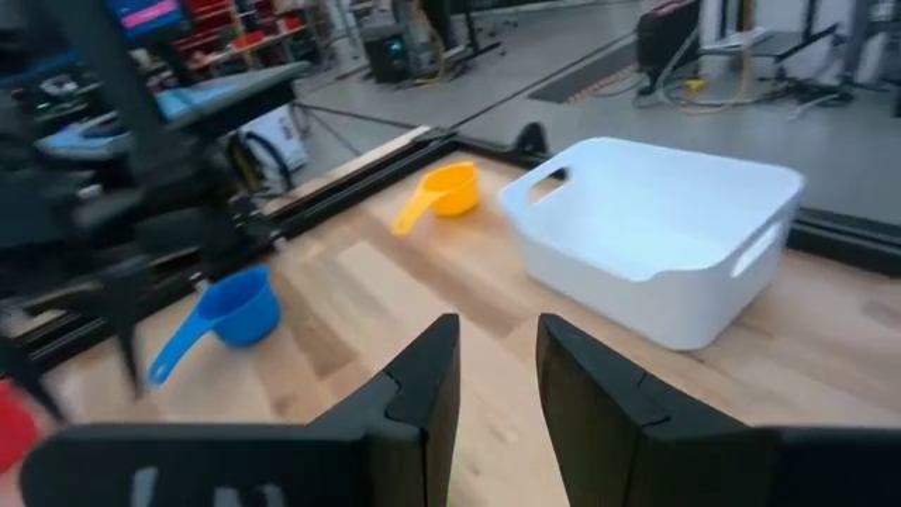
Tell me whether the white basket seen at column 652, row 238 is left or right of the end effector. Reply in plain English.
The white basket seen at column 652, row 238? right.
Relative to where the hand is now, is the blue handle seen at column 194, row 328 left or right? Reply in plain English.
It's left for the blue handle seen at column 194, row 328.
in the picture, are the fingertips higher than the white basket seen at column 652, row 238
No.
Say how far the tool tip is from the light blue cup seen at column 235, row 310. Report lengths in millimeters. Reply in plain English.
About 397 mm from the light blue cup seen at column 235, row 310.
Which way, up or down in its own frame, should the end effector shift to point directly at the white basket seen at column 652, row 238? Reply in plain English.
For pointing at the white basket seen at column 652, row 238, the required vertical shift in the tool frame is down.
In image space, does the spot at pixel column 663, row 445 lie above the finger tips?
No.
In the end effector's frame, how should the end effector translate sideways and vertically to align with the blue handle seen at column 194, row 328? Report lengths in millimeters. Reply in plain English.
Aligning the claw with the blue handle seen at column 194, row 328 in the gripper's frame takes 260 mm left and 157 mm down.
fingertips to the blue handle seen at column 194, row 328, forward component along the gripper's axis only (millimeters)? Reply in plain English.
281 mm or so.
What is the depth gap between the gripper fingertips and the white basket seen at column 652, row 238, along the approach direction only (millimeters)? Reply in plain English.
About 317 mm along the axis.
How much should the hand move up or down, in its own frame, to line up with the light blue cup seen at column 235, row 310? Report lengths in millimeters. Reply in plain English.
In the end effector's frame, the vertical correction needed to align with the light blue cup seen at column 235, row 310 is 144 mm down.
